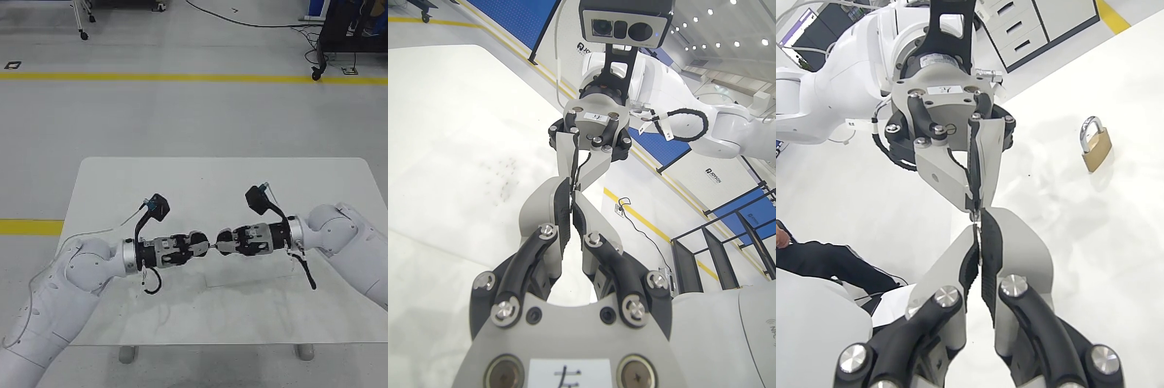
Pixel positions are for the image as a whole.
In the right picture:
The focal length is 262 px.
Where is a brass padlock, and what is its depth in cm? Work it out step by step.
Position in the image: (1096, 146)
Endpoints: (1081, 146), (1110, 141)
Span in pixels = √((1110 − 1081)² + (146 − 141)²) = 29 px
Physical span ≈ 3.5 cm
Distance from the camera = focal length × physical span ÷ span in pixels = 262 × 3.5 ÷ 29 = 31.6 cm
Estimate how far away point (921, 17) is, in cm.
24.1
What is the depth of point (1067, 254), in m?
0.294
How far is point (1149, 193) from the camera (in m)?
0.275
